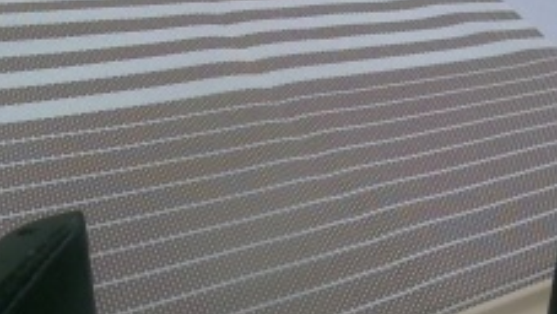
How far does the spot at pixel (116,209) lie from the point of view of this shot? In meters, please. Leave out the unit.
0.205
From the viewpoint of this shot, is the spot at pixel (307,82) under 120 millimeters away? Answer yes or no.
No.
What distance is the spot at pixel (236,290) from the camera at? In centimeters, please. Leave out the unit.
19.1
